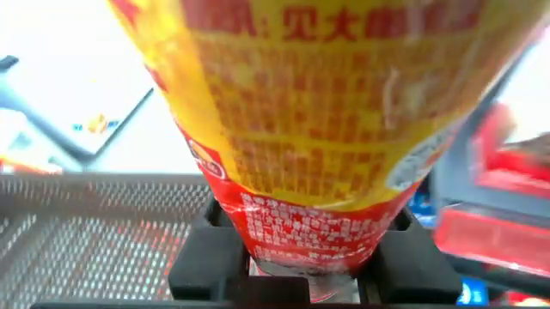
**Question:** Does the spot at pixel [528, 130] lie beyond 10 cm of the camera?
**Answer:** yes

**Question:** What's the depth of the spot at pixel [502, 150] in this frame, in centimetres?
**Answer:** Estimated at 20.1 cm.

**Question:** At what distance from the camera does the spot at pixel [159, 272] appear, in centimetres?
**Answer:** Its depth is about 35.2 cm.

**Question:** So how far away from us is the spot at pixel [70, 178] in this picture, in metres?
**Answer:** Approximately 0.384 m.

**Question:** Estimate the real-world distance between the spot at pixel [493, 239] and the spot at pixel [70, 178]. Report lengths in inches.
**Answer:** It's about 18.9 in.

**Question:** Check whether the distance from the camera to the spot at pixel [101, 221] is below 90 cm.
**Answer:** yes

